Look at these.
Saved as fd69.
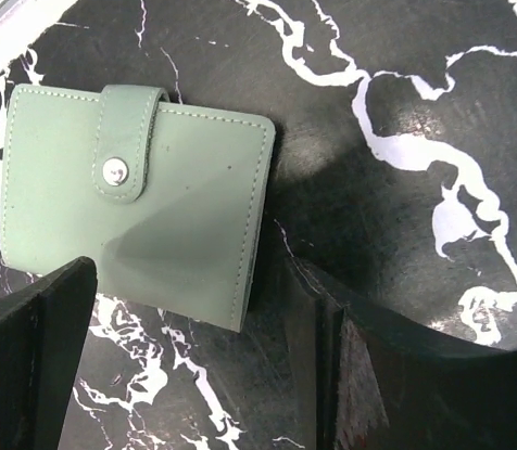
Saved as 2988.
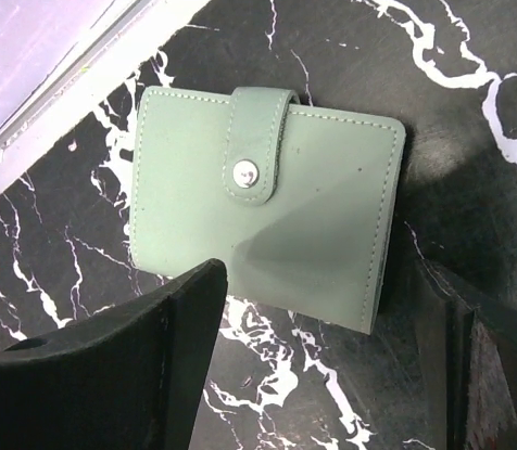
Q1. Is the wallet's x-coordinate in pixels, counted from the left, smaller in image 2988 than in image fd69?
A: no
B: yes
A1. A: no

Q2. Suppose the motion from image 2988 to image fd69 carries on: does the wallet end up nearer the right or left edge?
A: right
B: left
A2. B: left

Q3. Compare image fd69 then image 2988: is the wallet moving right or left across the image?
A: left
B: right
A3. B: right

